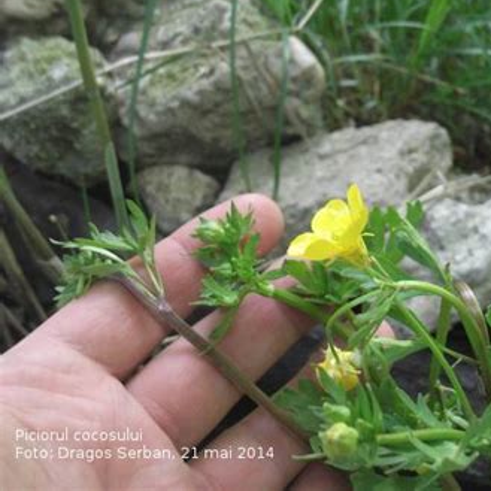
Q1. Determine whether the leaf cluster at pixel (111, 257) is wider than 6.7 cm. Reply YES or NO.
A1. NO.

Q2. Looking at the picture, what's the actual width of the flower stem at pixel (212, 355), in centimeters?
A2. Around 0.3 cm across.

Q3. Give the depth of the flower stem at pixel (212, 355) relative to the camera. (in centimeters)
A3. 31.6 cm from the camera.

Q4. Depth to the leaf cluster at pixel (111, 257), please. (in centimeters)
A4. Roughly 30.8 cm from the viewpoint.

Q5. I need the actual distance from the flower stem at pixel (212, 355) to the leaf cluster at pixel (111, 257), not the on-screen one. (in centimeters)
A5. About 3.6 cm apart.

